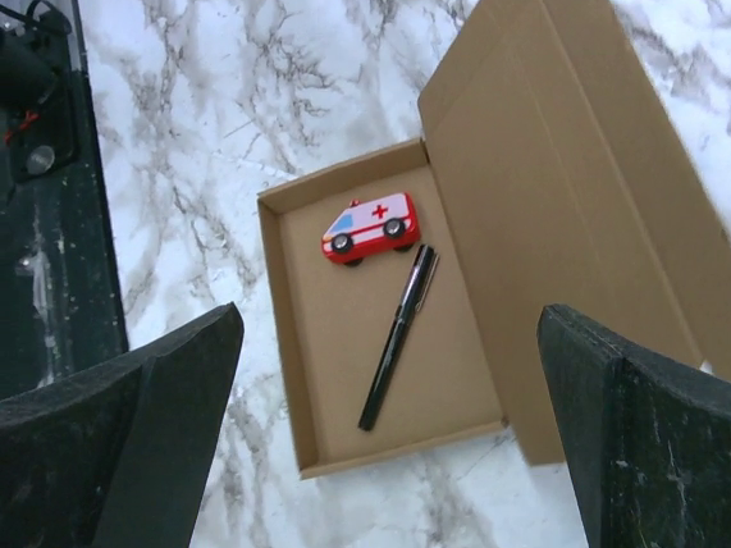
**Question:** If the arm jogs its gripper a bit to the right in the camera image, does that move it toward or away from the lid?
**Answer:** toward

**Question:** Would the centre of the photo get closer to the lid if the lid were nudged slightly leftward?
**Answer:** yes

